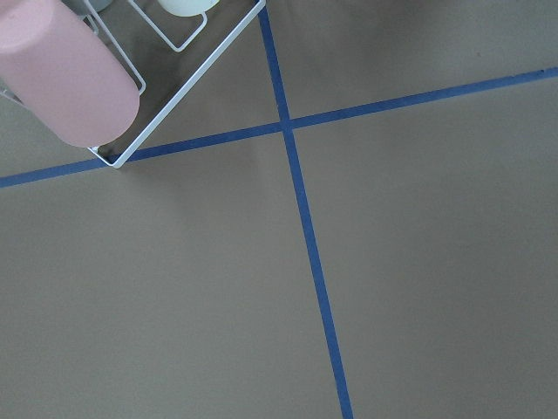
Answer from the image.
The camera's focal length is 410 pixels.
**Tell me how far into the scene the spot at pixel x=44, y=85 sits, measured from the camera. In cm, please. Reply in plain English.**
Its depth is about 26.1cm.

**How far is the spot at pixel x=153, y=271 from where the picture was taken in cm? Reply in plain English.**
I'd estimate 38.9cm.

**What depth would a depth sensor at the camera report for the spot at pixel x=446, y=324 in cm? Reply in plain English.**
Somewhere near 38.9cm.

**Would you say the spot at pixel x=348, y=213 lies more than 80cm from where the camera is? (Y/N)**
N

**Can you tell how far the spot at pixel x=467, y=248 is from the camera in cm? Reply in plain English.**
Looks like 39.4cm.

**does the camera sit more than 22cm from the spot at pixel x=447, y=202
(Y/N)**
Y

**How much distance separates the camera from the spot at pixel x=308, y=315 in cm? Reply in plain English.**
38.8cm, roughly.

